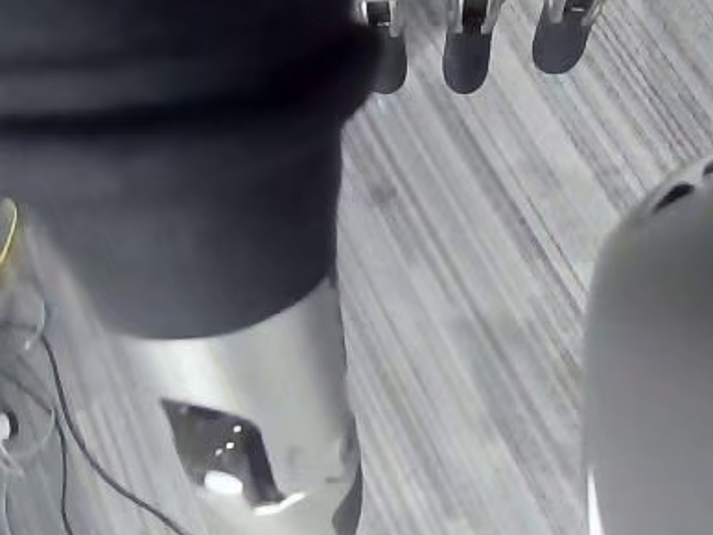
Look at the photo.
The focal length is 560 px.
**Tell me the distance between point <249, 428> and point <218, 475>. Answer in centimeters. No need to be exact.**
1

**Give me the direct distance from point <266, 454> to point <347, 174>. Answer in centimeters. No need to be exact.**
67

**Depth estimate for point <19, 257>, please. Answer in centimeters. No need to be exact.**
114

**How much farther off is point <249, 428> than point <157, 130> (centimeters)? No need to be exact.**
3

**How much distance separates the camera from point <266, 454> (centimeters)? No need to be exact.**
8

